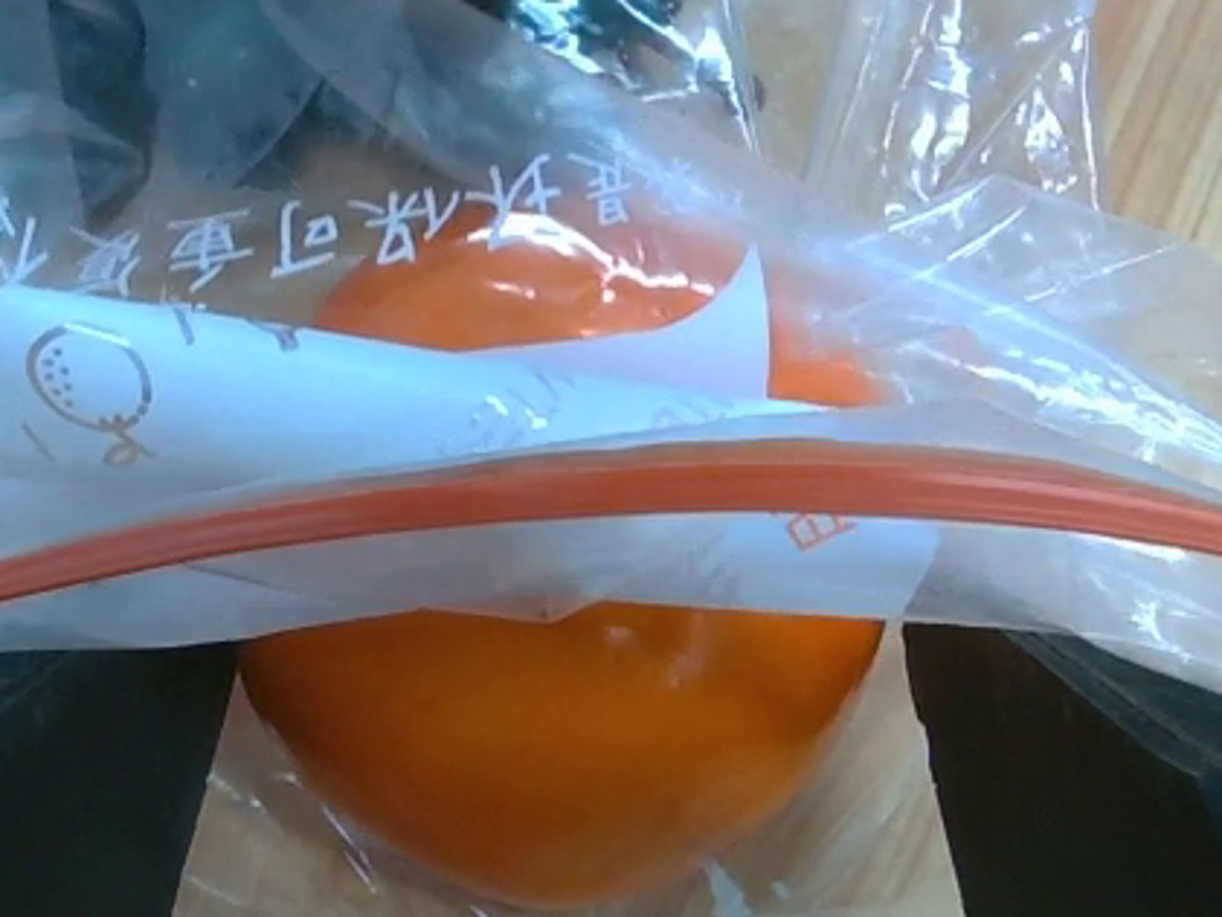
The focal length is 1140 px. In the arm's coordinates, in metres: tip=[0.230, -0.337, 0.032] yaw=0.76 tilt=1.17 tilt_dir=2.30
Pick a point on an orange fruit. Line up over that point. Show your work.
Orange fruit: pixel (552, 764)
Spot straight below the gripper: (569, 569)
Error right in the picture ≈ -0.004 m
Error up in the picture ≈ -0.026 m
Picture right, in the arm's axes = (cos(yaw), sin(yaw)) = (cos(0.76), sin(0.76)) = (0.725, 0.689)
Picture up, in the arm's axes = (-sin(yaw), cos(yaw)) = (-0.689, 0.725)
Move = error right × picture right + error up × picture up = -0.004 × (0.725, 0.689) + (-0.026) × (-0.689, 0.725) = (0.015, -0.022) m
Target = tip + move = (0.230, -0.337) + (0.015, -0.022) = (0.245, -0.359) m
Distance to move = √(0.015² + (-0.022)²) = 0.027 m
Lined up before moving (within 0.02 m)? 0.027 ≥ 0.02, so no
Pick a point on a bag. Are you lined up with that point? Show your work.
Bag: pixel (541, 280)
Spot straight below the gripper: (569, 569)
Error right in the picture ≈ -0.008 m
Error up in the picture ≈ 0.020 m
Picture right, in the arm's axes = (cos(yaw), sin(yaw)) = (cos(0.76), sin(0.76)) = (0.725, 0.689)
Picture up, in the arm's axes = (-sin(yaw), cos(yaw)) = (-0.689, 0.725)
Move = error right × picture right + error up × picture up = -0.008 × (0.725, 0.689) + 0.020 × (-0.689, 0.725) = (-0.020, 0.009) m
Target = tip + move = (0.230, -0.337) + (-0.020, 0.009) = (0.210, -0.328) m
Distance to move = √((-0.020)² + 0.009²) = 0.022 m
Lined up (within 0.02 m)? 0.022 ≥ 0.02, so no
